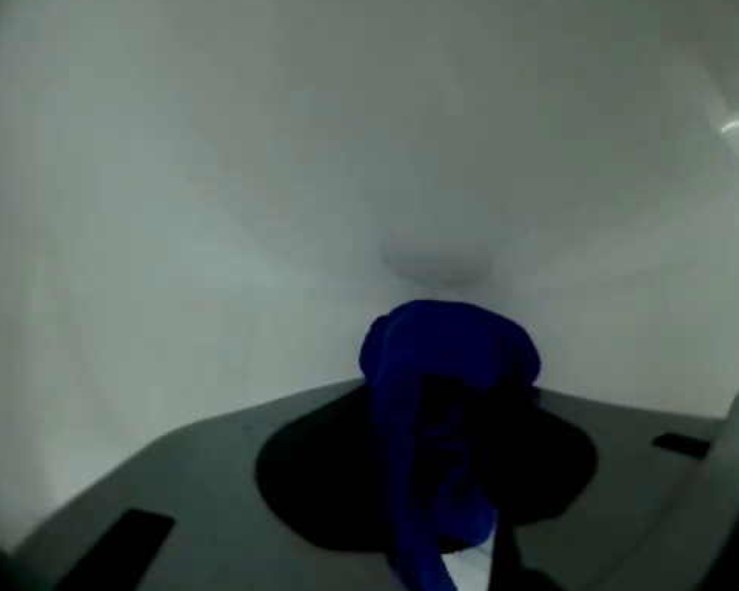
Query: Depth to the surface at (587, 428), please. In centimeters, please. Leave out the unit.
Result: 4.0
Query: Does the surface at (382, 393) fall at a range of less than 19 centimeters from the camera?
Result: yes
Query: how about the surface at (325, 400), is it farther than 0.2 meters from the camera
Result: no
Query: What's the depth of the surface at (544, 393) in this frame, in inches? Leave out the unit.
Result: 2.6
